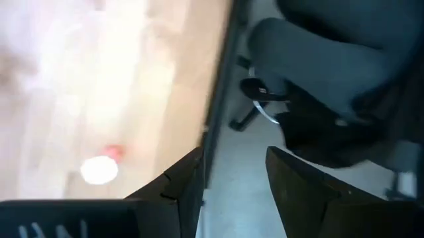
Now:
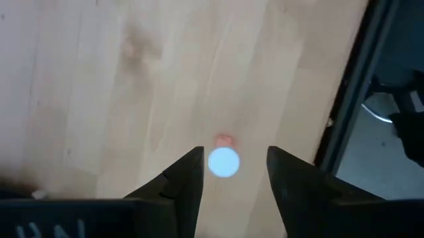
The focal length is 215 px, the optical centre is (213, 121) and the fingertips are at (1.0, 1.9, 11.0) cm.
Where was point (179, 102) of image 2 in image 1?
[59, 117]
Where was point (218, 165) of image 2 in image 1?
[92, 174]
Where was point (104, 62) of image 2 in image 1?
out of view
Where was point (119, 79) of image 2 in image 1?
out of view
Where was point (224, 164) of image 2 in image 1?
[101, 173]
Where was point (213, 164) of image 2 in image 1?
[86, 174]
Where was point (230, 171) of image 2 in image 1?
[106, 179]
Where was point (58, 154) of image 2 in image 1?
out of view
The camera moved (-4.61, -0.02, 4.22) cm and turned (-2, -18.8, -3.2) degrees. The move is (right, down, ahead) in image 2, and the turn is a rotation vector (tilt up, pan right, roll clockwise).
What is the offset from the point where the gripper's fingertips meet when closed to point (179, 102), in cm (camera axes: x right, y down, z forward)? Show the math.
Same point in image 1: (59, 117)
Lens distortion: small, but there's too little parallax to triangulate reliably
Depth by eye ≈ 23.1 cm
Right of the camera = (x − centre x) × depth / focal length = (179 − 213) × 23.1 / 215 = -3.7 cm
Down from the camera = (y − centre y) × depth / focal length = (102 − 121) × 23.1 / 215 = -2.0 cm
From the fingertips = (right, down, depth) − fingertips = (-3.7, -2.0, 23.1) − (1.0, 1.9, 11.0) = (-4.7, -3.9, 12.1) cm
Would the fingertips close on that exact spot? no
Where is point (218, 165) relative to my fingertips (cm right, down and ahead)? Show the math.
Same point in image 1: (92, 174)
Lens distortion: small
Without the rotation = (92, 174) rotated by (2, 18.8, 3.2) degrees = (171, 156)
Shift in x = 171 − 218 = -47 px
Pixels from centre = 171 − 213 = -42 px
Depth = (focal length × move right − pixels from centre × move ahead) / shift = (215 × (-4.61) − (-42) × 4.22) / (-47) = (-991.15 − (-177.24)) / (-47) = -813.91 / (-47) = 17.3 cm
Right of the camera = (x − centre x) × depth / focal length = (218 − 213) × 17.3 / 215 = 0.4 cm
Down from the camera = (y − centre y) × depth / focal length = (165 − 121) × 17.3 / 215 = 3.5 cm
From the fingertips = (right, down, depth) − fingertips = (0.4, 3.5, 17.3) − (1.0, 1.9, 11.0) = (-0.6, 1.6, 6.3) cm
Would the fingertips close on that exact spot? no
